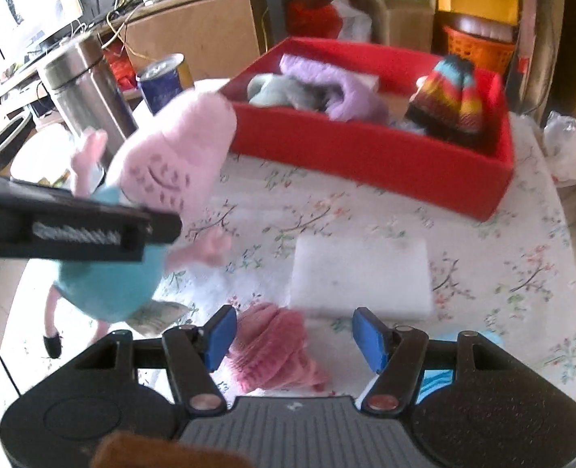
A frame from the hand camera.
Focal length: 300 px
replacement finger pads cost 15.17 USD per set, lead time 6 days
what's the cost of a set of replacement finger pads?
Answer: A set costs 15.17 USD.
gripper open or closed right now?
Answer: Open.
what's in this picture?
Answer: A black gripper with blue-padded fingers over a floral-patterned table with a pink plush toy, a white rectangular item, a reddish crumpled item and a red box of soft things.
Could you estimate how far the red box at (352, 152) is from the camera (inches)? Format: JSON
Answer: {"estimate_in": 9.4}
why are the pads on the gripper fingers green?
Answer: They're blue, not green.
